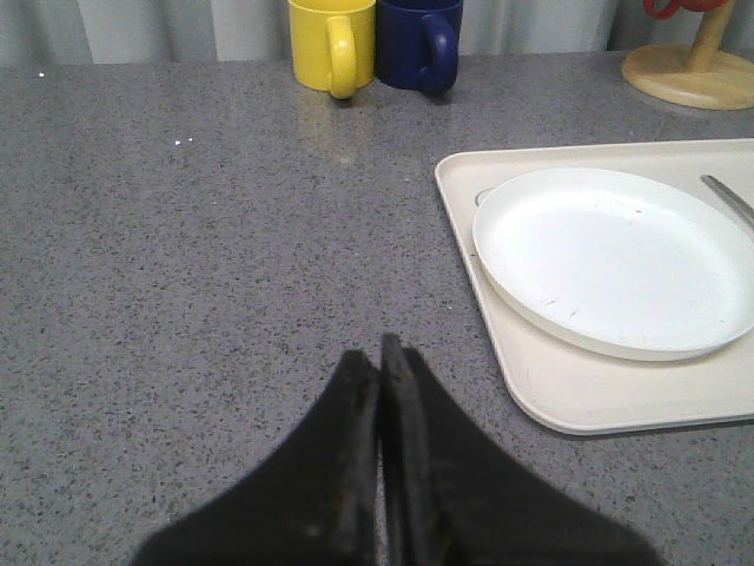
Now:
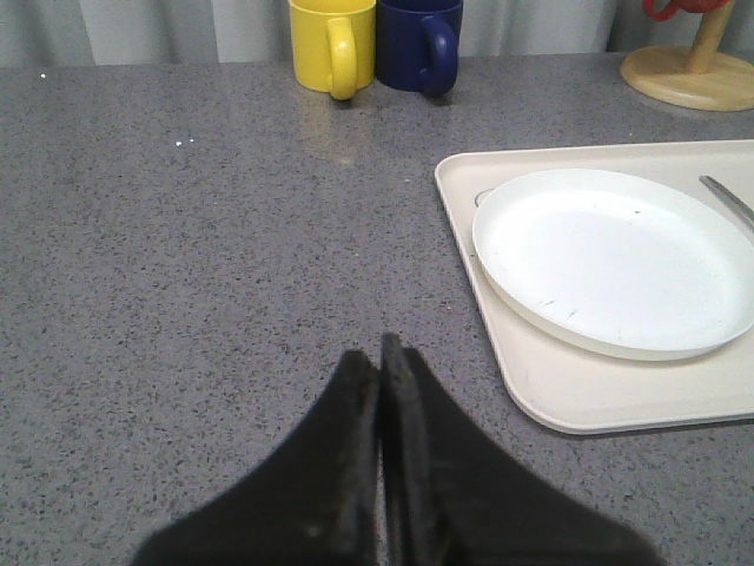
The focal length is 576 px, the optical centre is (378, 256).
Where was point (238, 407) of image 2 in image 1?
[238, 408]
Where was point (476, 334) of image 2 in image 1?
[477, 334]
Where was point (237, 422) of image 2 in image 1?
[236, 423]
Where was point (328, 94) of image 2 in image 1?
[327, 93]
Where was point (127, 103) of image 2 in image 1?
[126, 102]
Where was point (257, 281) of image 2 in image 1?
[256, 280]
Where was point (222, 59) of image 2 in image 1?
[221, 58]
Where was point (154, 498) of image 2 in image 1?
[153, 499]
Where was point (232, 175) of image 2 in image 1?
[231, 174]
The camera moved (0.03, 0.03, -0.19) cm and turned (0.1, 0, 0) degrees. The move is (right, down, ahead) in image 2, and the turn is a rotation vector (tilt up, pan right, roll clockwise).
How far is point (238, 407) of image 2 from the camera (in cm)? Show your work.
In image 1: (238, 408)
Lens distortion: small
Corrected for the turn = (238, 408) rotated by (-0.1, 0, 0) degrees = (238, 409)
Parallax in y = 409 - 407 = 2 px, too small to triangulate
Depth: about 30.7 cm
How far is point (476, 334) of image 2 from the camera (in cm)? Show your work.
In image 1: (477, 334)
Lens distortion: small
Corrected for the turn = (477, 334) rotated by (-0.1, 0, 0) degrees = (477, 335)
Parallax in x = 477 - 476 = 1 px, too small to triangulate
Depth: about 35.0 cm
